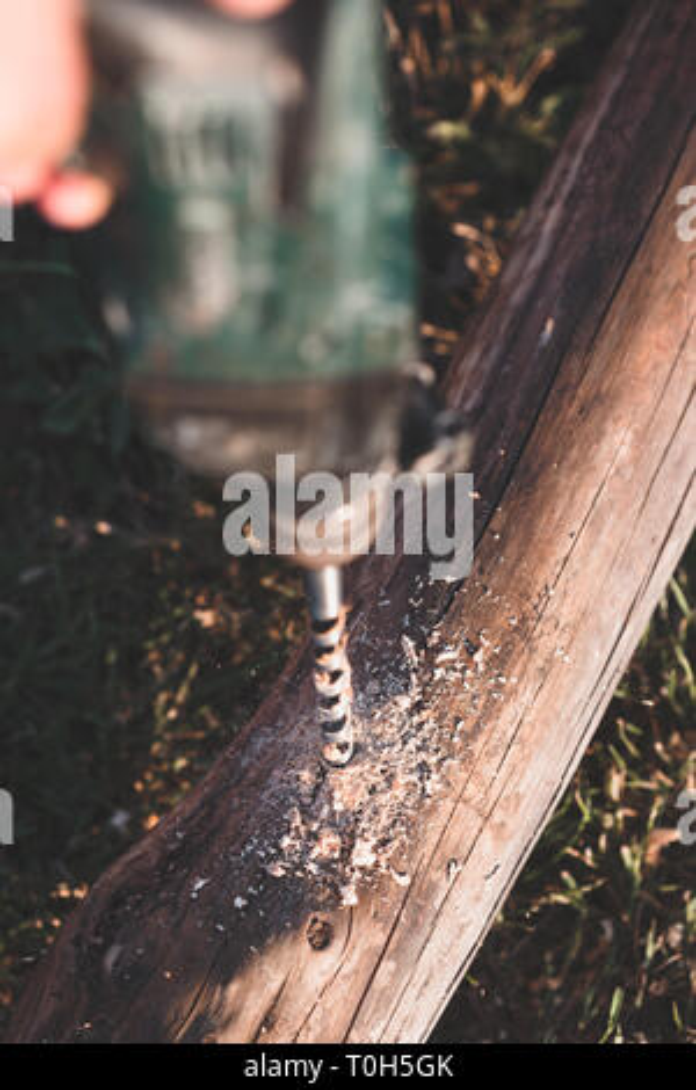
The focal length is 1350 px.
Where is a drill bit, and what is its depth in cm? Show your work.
Location: (330, 662)
Endpoints: (323, 569), (339, 764)
Size in pixels = √((339 - 323)² + (764 - 569)²) = 196 px
True size ≈ 9.5 cm
Depth = focal length × true size / size in pixels = 1350 × 9.5 / 196 = 65.4 cm
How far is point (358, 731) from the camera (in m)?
0.701
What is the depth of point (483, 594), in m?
0.709
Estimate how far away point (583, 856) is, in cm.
87.5
